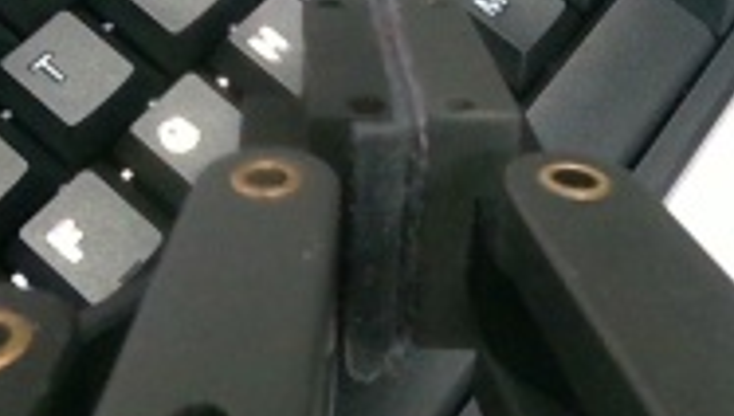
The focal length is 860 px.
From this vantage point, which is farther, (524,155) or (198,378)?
(524,155)

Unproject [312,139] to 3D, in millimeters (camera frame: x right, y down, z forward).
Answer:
(-6, -7, 83)

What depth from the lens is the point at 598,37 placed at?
12.9cm

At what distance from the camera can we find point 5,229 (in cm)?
10.6

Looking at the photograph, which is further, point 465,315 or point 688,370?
point 465,315

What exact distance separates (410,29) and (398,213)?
0.024 metres

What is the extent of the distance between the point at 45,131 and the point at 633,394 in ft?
0.264

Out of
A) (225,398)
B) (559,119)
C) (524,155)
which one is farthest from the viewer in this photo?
(559,119)

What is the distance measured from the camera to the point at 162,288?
0.064 m

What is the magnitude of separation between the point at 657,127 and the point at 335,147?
66mm

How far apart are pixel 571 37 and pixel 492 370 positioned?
0.066 m

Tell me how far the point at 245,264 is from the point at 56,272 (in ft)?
0.146

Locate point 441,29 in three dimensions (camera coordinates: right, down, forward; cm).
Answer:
(0.8, -2.1, 9.7)

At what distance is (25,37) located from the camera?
115 millimetres

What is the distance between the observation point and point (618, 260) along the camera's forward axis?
69 mm

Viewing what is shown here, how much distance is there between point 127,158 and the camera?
0.110 m

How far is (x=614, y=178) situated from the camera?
79 millimetres

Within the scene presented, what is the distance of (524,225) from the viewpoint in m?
0.074

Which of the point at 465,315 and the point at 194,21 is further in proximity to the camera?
the point at 194,21

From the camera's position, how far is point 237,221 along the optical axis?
72 millimetres

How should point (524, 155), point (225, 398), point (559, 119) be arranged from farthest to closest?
point (559, 119), point (524, 155), point (225, 398)

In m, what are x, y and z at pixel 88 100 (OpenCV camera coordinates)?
(-0.037, -0.014, 0.109)

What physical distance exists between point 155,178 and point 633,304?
6.5cm
